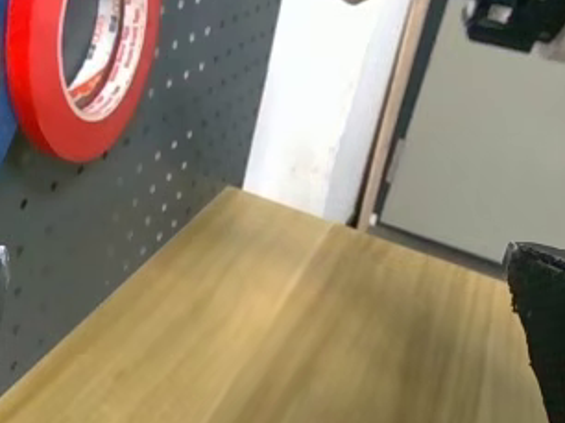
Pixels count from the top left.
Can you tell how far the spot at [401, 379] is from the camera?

18.9 in

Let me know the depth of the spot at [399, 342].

20.3 in

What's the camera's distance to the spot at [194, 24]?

17.6 in

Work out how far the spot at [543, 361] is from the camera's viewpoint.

3.8 in

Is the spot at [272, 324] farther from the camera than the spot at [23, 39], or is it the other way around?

The spot at [272, 324]

